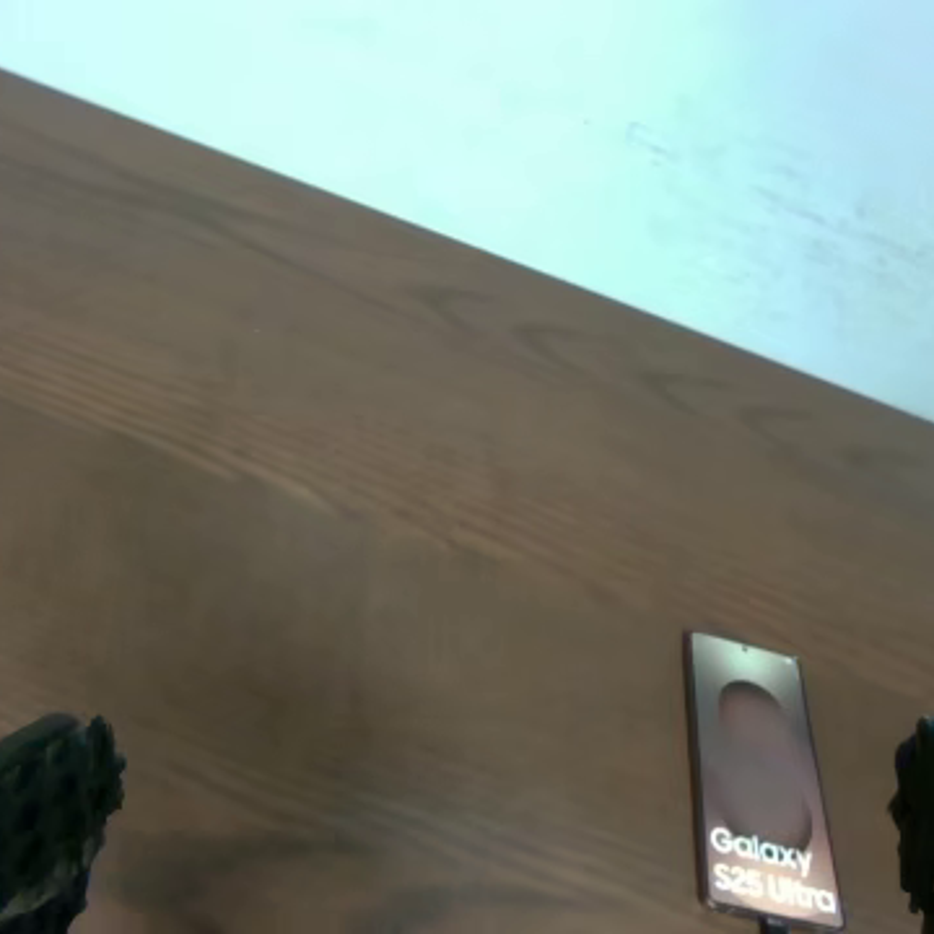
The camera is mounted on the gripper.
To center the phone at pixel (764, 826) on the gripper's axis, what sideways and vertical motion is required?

13.6 cm right, then 29.3 cm down

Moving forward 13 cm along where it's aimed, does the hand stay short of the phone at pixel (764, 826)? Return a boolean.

true

